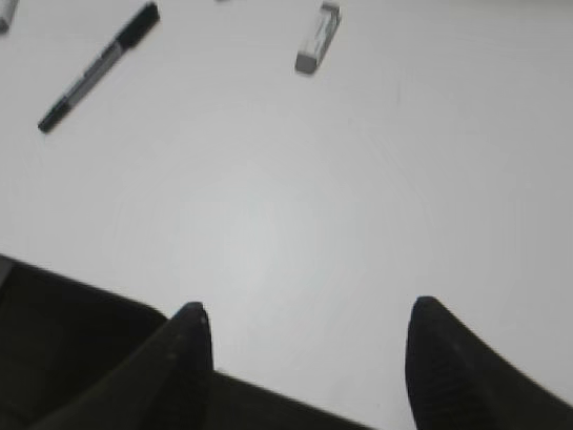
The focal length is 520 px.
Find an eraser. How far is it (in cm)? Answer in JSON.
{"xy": [316, 36], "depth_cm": 41.2}
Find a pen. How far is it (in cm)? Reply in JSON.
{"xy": [99, 65], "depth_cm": 41.1}
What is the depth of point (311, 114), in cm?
39.8
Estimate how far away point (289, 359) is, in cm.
32.7
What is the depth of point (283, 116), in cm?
39.8
